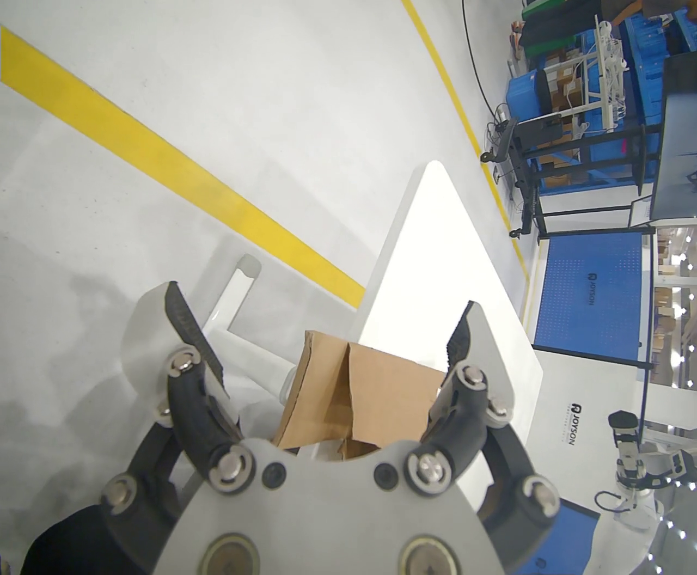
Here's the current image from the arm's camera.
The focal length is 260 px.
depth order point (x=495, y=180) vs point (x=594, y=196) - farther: point (x=594, y=196)
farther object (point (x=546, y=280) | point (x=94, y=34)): point (x=546, y=280)
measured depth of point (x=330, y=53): 930 mm
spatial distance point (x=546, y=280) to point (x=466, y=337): 4001 mm
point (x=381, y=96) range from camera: 1141 mm
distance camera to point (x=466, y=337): 105 mm
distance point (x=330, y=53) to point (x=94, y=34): 749 mm
